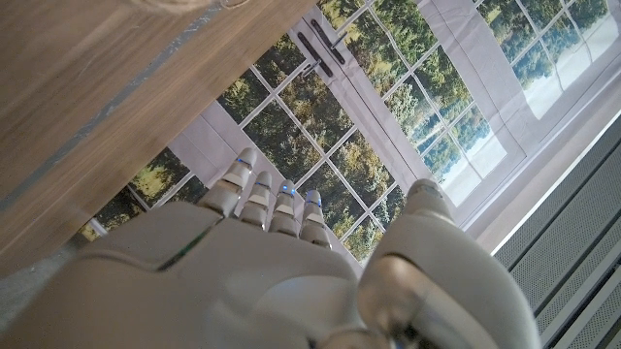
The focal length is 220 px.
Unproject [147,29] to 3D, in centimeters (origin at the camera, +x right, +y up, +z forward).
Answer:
(-17.0, 14.4, 22.0)

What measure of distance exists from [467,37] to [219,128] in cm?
74.1

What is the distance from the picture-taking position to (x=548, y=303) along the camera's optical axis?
104.4cm

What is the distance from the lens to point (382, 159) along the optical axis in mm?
624

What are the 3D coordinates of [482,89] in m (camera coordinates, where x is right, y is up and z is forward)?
(0.515, 0.261, 0.659)

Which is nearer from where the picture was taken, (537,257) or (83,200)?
(83,200)

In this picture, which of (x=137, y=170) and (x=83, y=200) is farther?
(x=137, y=170)

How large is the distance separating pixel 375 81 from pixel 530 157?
590 millimetres

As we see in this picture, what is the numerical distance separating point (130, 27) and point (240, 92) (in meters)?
0.34

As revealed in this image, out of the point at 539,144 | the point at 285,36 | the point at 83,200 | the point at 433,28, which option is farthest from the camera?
the point at 539,144

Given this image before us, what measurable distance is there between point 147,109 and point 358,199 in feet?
1.67

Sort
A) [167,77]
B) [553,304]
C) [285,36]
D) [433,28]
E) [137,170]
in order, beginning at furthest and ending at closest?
[553,304] → [433,28] → [285,36] → [137,170] → [167,77]

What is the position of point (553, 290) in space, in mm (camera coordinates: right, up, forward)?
(1179, -494, 1063)

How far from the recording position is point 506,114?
684 millimetres

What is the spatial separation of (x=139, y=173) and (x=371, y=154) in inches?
22.98

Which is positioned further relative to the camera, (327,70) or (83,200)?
(327,70)

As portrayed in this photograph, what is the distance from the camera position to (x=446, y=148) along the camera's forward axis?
0.66 meters

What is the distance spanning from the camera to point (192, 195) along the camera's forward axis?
1.743 feet

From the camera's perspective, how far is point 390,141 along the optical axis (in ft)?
2.04

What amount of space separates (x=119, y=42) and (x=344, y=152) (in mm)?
479

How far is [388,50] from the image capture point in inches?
23.24

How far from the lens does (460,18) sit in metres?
0.62

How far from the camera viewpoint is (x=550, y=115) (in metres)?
0.71
